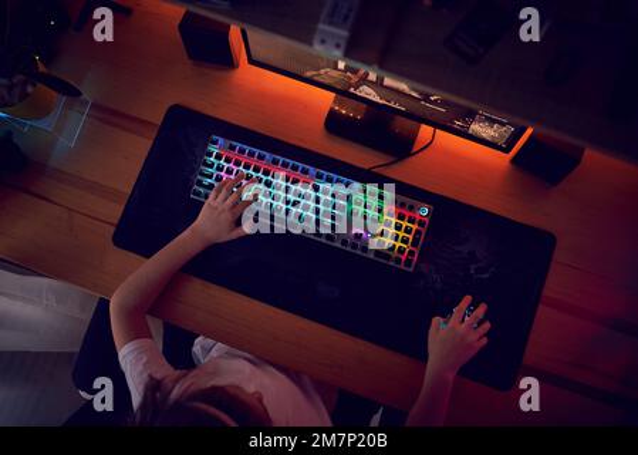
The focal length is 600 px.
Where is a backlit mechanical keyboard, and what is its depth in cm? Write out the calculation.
Position in the image: (287, 199)
Edges: (205, 154), (421, 242)
Size in the image = sqrt((421 - 205)^2 + (242 - 154)^2) = 233 px
True size ≈ 46.2 cm
Distance from the camera = focal length * true size / size in the image = 600 * 46.2 / 233 = 119.0 cm
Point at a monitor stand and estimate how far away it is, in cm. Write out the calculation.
Position in the image: (371, 127)
Edges: (328, 111), (415, 140)
Size in the image = sqrt((415 - 328)^2 + (140 - 111)^2) = 92 px
True size ≈ 18.6 cm
Distance from the camera = focal length * true size / size in the image = 600 * 18.6 / 92 = 121.3 cm
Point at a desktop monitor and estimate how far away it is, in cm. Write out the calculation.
Position in the image: (377, 101)
Edges: (246, 50), (513, 147)
Size in the image = sqrt((513 - 246)^2 + (147 - 50)^2) = 284 px
True size ≈ 55.6 cm
Distance from the camera = focal length * true size / size in the image = 600 * 55.6 / 284 = 117.5 cm
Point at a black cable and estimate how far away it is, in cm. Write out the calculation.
Position in the image: (408, 155)
Edges: (367, 169), (435, 137)
Size in the image = sqrt((435 - 367)^2 + (169 - 137)^2) = 75 px
True size ≈ 15.4 cm
Distance from the camera = focal length * true size / size in the image = 600 * 15.4 / 75 = 123.2 cm
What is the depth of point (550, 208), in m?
1.210
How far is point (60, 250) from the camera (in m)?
1.192
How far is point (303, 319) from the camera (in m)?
1.185
